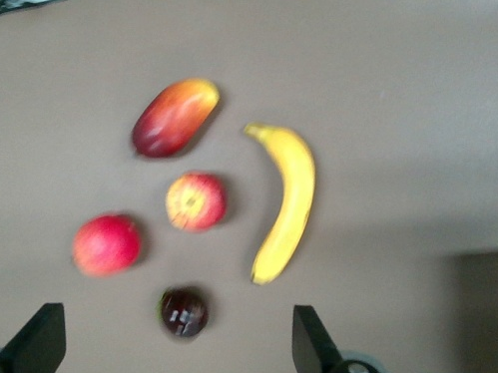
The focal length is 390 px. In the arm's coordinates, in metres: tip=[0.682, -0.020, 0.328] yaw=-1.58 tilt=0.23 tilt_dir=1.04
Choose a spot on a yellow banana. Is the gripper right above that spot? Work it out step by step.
Yellow banana: at (287, 203)
Spot straight below the gripper: (248, 234)
Error right in the picture ~ 0.050 m
Error up in the picture ~ 0.039 m
Picture right, in the arm's axes = (cos(yaw), sin(yaw)) = (cos(-1.58), sin(-1.58)) = (-0.009, -1.000)
Picture up, in the arm's axes = (-sin(yaw), cos(yaw)) = (1.000, -0.009)
Move = error right * picture right + error up * picture up = 0.050 * (-0.009, -1.000) + 0.039 * (1.000, -0.009) = (0.039, -0.050) m
Goal = tip + move = (0.682, -0.020) + (0.039, -0.050) = (0.721, -0.070) m
Distance to move = sqrt(0.039**2 + (-0.050)**2) = 0.063 m
Lined up (within 0.02 m)? 0.063 >= 0.02, so no
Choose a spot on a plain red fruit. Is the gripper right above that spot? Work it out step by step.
Plain red fruit: at (107, 243)
Spot straight below the gripper: (248, 234)
Error right in the picture ~ -0.158 m
Error up in the picture ~ -0.003 m
Picture right, in the arm's axes = (cos(yaw), sin(yaw)) = (cos(-1.58), sin(-1.58)) = (-0.009, -1.000)
Picture up, in the arm's axes = (-sin(yaw), cos(yaw)) = (1.000, -0.009)
Move = error right * picture right + error up * picture up = -0.158 * (-0.009, -1.000) + (-0.003) * (1.000, -0.009) = (-0.002, 0.158) m
Goal = tip + move = (0.682, -0.020) + (-0.002, 0.158) = (0.680, 0.138) m
Distance to move = sqrt((-0.002)**2 + 0.158**2) = 0.158 m
Lined up (within 0.02 m)? 0.158 >= 0.02, so no
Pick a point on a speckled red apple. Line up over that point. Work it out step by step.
Speckled red apple: at (195, 201)
Spot straight below the gripper: (248, 234)
Error right in the picture ~ -0.051 m
Error up in the picture ~ 0.044 m
Picture right, in the arm's axes = (cos(yaw), sin(yaw)) = (cos(-1.58), sin(-1.58)) = (-0.009, -1.000)
Picture up, in the arm's axes = (-sin(yaw), cos(yaw)) = (1.000, -0.009)
Move = error right * picture right + error up * picture up = -0.051 * (-0.009, -1.000) + 0.044 * (1.000, -0.009) = (0.044, 0.051) m
Goal = tip + move = (0.682, -0.020) + (0.044, 0.051) = (0.726, 0.031) m
Distance to move = sqrt(0.044**2 + 0.051**2) = 0.067 m
Lined up before moving (within 0.02 m)? 0.067 >= 0.02, so no
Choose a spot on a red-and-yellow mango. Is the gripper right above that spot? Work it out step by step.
Red-and-yellow mango: at (173, 115)
Spot straight below the gripper: (248, 234)
Error right in the picture ~ -0.076 m
Error up in the picture ~ 0.143 m
Picture right, in the arm's axes = (cos(yaw), sin(yaw)) = (cos(-1.58), sin(-1.58)) = (-0.009, -1.000)
Picture up, in the arm's axes = (-sin(yaw), cos(yaw)) = (1.000, -0.009)
Move = error right * picture right + error up * picture up = -0.076 * (-0.009, -1.000) + 0.143 * (1.000, -0.009) = (0.144, 0.075) m
Goal = tip + move = (0.682, -0.020) + (0.144, 0.075) = (0.826, 0.055) m
Distance to move = sqrt(0.144**2 + 0.075**2) = 0.162 m
Lined up (within 0.02 m)? 0.162 >= 0.02, so no
